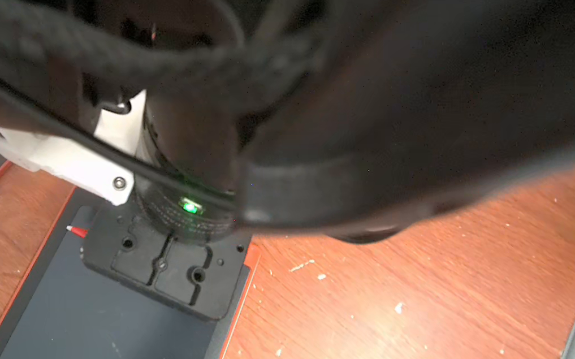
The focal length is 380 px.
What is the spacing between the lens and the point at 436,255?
0.959 feet

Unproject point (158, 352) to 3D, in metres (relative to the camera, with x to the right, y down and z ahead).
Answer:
(-0.084, 0.104, 0.235)

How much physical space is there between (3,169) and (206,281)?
0.195 m

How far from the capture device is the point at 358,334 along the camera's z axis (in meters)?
0.266

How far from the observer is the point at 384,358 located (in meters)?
0.265

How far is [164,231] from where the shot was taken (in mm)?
154

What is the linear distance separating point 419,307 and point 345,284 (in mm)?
52

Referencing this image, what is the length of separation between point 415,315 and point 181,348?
15.8cm

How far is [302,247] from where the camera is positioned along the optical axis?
0.900ft

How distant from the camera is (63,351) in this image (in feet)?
0.732

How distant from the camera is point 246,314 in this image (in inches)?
10.01

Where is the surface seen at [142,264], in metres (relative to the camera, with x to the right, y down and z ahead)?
(-0.061, 0.034, 0.151)

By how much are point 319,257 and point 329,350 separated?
56 mm

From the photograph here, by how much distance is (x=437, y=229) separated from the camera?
0.976 ft

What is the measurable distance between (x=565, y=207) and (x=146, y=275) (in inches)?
12.26

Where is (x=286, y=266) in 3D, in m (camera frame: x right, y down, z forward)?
(-0.003, 0.056, 0.268)

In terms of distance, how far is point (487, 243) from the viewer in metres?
0.302

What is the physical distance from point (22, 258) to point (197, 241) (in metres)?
0.162
